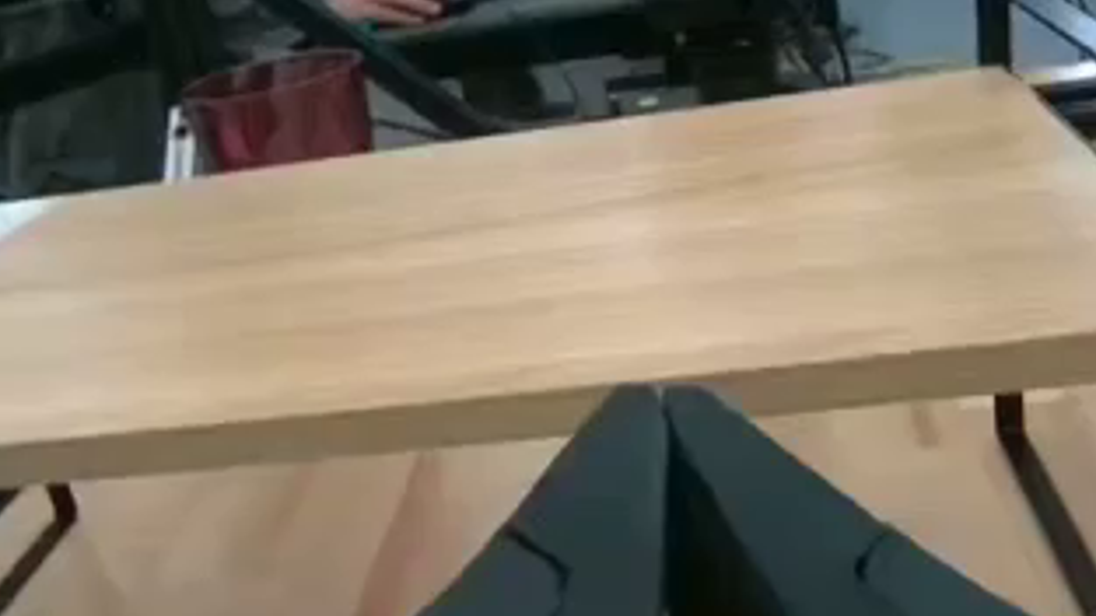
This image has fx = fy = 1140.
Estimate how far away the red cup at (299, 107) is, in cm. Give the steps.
Physical size ≈ 8.4 cm
Opposite edges: (189, 123), (366, 98)
Apparent size = √((366 − 189)² + (123 − 98)²) = 179 px
Distance from the camera = focal length × physical size ÷ apparent size = 1140 × 8.4 ÷ 179 = 53.5 cm
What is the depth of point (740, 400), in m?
0.228
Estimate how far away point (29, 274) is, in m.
0.367
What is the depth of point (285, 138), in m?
0.537
